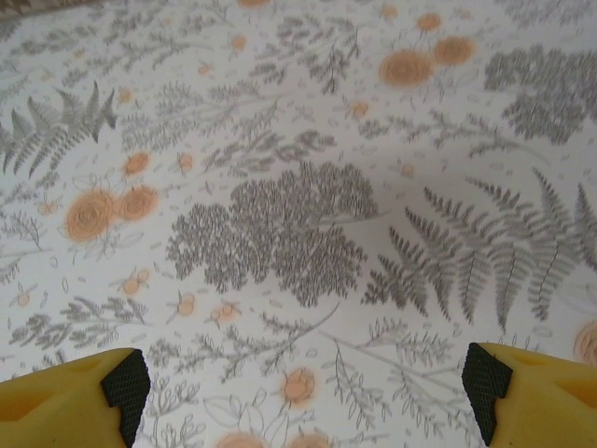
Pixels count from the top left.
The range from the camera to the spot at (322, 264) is 24.4 cm.
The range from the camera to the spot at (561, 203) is 23.1 cm.
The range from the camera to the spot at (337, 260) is 24.3 cm.
